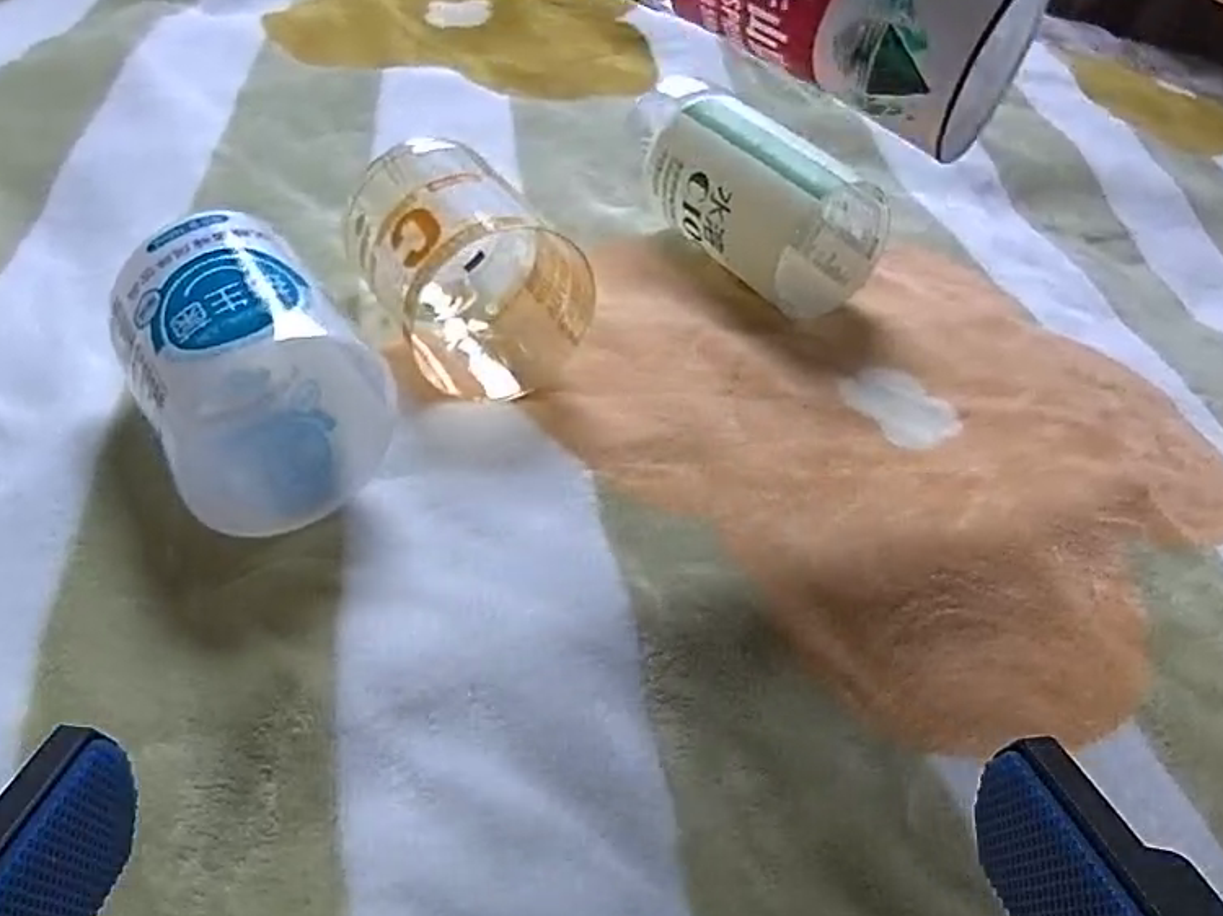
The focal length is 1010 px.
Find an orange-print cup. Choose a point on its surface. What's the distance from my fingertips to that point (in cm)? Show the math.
Where the fingertips would meet: at (559, 716), depth ≈ 13.1 cm
Orange-print cup: at (491, 299), depth ≈ 30.3 cm
Ahead = object depth - fingertip depth = 30.3 - 13.1 = 17.2 cm
Right of the fingertips ≈ -2.1 cm
Down from the fingertips ≈ -8.2 cm
Straight-line distance = √(ahead² + right² + down²) = √(17.2² + (-2.1)² + (-8.2)²) = 19.2 cm
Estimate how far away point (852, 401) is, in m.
0.34
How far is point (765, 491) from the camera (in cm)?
29.0
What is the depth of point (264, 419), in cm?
23.2
